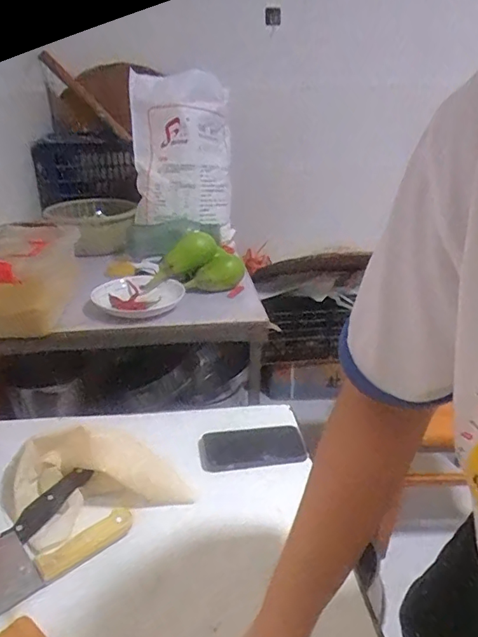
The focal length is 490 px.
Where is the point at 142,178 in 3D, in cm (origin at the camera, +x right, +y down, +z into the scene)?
(-25.8, -37.1, 131.6)

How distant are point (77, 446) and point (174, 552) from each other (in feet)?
0.613

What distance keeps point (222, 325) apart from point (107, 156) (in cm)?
77.7

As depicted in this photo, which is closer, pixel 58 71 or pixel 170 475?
pixel 170 475

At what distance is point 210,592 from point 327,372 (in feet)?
5.065

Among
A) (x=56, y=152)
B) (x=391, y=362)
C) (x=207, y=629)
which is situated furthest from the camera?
(x=56, y=152)

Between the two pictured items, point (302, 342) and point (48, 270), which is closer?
point (48, 270)

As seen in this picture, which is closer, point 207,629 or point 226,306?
point 207,629

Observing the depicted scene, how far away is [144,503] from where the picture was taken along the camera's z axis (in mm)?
643

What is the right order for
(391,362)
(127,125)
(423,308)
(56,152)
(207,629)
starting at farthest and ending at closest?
(127,125) > (56,152) > (207,629) > (391,362) > (423,308)

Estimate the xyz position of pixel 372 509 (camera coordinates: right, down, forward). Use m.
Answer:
(0.110, 0.157, 0.408)

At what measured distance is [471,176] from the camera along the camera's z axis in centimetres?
25.2

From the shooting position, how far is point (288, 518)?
62.1 cm

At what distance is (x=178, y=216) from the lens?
1391 millimetres

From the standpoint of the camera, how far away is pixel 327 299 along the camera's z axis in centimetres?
188.1

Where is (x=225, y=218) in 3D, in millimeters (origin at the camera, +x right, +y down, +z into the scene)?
(-41, -297, 1469)

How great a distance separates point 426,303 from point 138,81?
1.127 m

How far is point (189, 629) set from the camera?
0.504m

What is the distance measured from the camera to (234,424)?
2.534 ft

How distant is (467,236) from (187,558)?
1.593 feet

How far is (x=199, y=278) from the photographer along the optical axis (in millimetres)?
1148

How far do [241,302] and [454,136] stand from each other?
881 mm

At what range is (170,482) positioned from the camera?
0.670m
